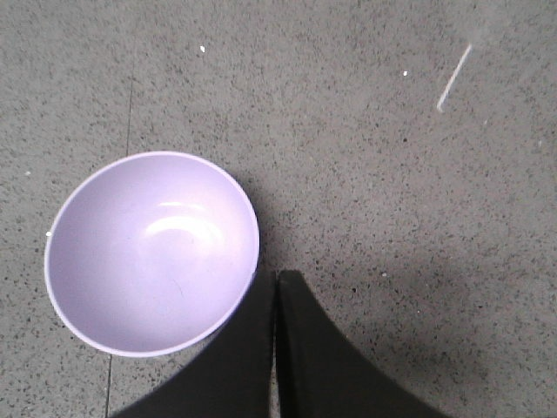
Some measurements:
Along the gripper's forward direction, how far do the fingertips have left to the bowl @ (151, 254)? approx. 180 mm
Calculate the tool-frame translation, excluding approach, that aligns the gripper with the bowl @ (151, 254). left 90 mm, then down 84 mm
